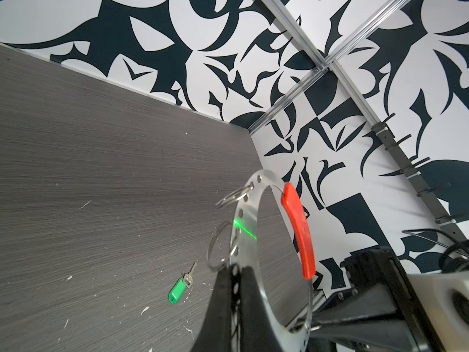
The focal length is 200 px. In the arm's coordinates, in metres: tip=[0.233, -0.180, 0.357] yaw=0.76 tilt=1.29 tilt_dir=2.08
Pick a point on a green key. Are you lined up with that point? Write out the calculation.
Green key: at (180, 289)
Spot straight below the gripper: (79, 335)
Offset right in the image: about 0.152 m
Offset up in the image: about 0.074 m
Image right, in the arm's axes = (cos(yaw), sin(yaw)) = (cos(0.76), sin(0.76)) = (0.725, 0.689)
Image up, in the arm's axes = (-sin(yaw), cos(yaw)) = (-0.689, 0.725)
Move = offset right * image right + offset up * image up = 0.152 * (0.725, 0.689) + 0.074 * (-0.689, 0.725) = (0.059, 0.158) m
New position = tip + move = (0.233, -0.180) + (0.059, 0.158) = (0.292, -0.022) m
Distance to move = sqrt(0.059^2 + 0.158^2) = 0.169 m
Lined up (within 0.02 m)? 0.169 >= 0.02, so no
